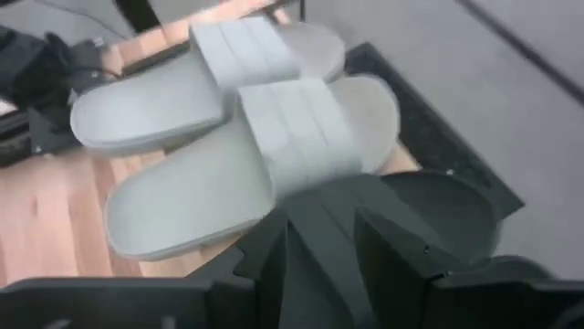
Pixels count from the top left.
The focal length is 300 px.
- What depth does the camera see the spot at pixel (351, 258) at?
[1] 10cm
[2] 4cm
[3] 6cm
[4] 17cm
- 4
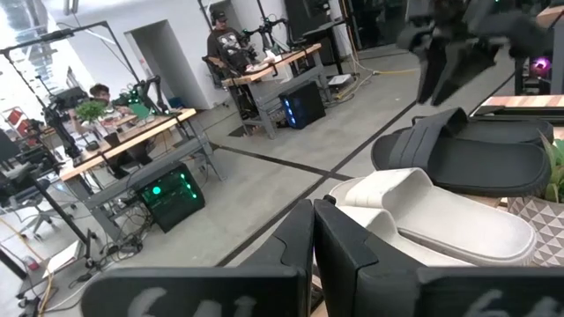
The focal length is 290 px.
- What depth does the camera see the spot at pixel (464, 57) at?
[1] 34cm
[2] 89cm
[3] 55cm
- 1
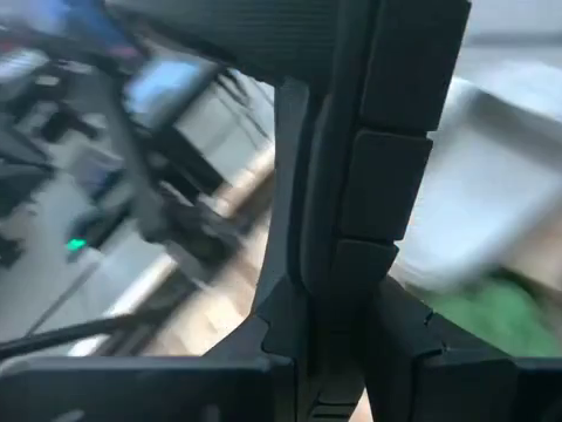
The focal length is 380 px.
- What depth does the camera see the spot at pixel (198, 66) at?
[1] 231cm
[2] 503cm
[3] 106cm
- 3
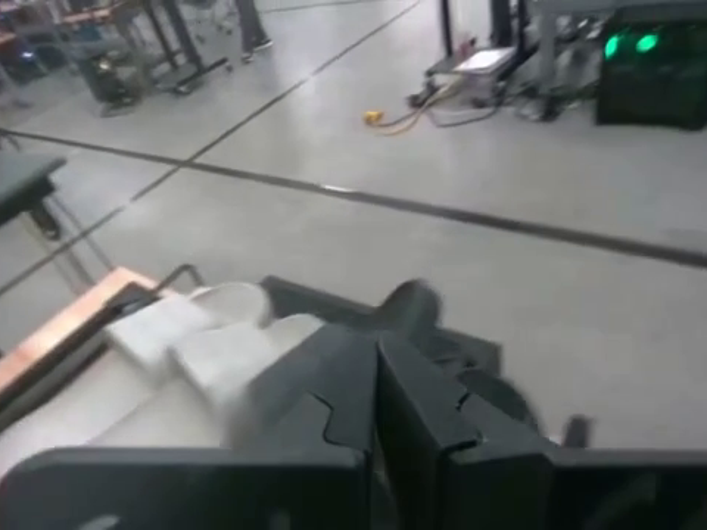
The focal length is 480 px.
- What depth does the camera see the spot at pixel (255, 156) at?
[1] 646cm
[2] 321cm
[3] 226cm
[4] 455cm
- 2
